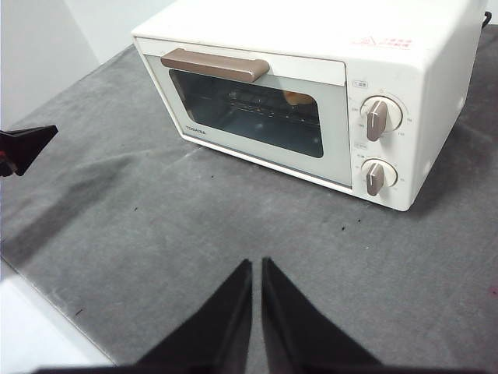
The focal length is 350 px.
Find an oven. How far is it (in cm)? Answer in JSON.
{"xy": [311, 86], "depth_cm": 33.9}
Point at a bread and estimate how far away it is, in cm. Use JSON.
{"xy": [296, 98], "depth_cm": 37.0}
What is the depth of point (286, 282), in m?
0.100
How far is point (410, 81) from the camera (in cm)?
27.5
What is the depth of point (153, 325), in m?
0.392
